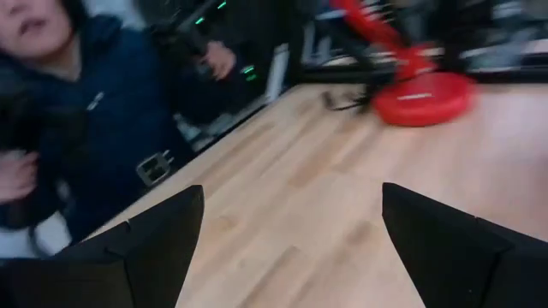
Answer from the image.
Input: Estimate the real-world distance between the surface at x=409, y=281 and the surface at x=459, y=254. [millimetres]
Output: roughly 206 millimetres
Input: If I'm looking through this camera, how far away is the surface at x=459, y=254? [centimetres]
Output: Approximately 6.9 centimetres.
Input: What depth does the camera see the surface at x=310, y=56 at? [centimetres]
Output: 72.9 centimetres or so.
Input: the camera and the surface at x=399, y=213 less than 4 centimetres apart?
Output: nope
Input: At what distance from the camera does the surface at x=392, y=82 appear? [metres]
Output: It's 0.481 metres away.
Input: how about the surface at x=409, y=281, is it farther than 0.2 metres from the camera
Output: yep
